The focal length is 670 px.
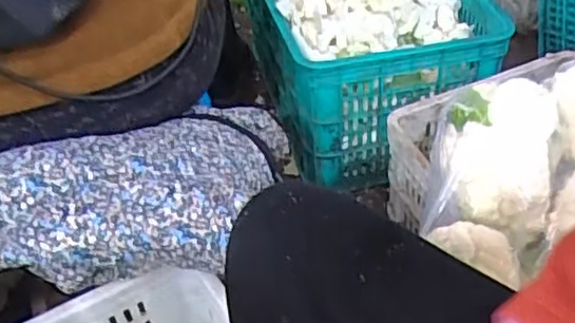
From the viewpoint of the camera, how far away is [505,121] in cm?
69.0

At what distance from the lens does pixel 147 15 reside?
2.231 feet

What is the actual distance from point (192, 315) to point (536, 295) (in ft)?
1.748

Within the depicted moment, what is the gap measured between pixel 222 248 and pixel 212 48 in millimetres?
254

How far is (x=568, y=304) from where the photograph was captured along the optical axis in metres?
0.315

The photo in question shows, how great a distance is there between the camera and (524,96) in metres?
0.703

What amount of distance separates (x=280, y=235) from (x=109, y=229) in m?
0.226

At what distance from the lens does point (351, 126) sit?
42.44 inches

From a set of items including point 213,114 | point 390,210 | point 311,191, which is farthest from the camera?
point 390,210

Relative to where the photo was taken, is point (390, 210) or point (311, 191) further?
point (390, 210)

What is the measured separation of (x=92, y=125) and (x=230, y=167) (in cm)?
14.1

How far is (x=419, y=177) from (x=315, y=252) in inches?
16.57

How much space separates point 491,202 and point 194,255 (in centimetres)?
31.3

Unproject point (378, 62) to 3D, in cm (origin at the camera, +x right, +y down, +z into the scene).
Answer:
(13.8, -14.4, 100.1)

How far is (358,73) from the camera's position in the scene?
100.8 cm

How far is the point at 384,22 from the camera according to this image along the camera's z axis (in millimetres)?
1065

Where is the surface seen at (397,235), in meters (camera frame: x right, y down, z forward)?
(0.075, 0.051, 0.444)

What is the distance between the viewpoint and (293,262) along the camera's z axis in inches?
17.41

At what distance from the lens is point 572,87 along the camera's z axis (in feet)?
2.463

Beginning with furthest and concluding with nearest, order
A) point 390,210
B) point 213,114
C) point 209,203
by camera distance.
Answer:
point 390,210 > point 213,114 > point 209,203

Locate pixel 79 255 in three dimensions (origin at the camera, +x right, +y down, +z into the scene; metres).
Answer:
(-0.182, 0.087, 0.626)

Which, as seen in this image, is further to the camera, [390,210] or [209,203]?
[390,210]
